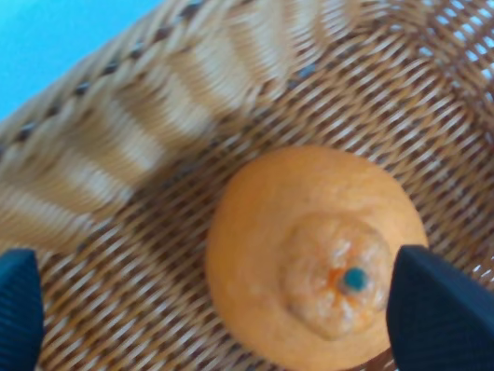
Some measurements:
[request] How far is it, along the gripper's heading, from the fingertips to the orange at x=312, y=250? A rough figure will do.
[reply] Approx. 5 centimetres
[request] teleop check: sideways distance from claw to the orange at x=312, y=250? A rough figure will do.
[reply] Right 3 centimetres
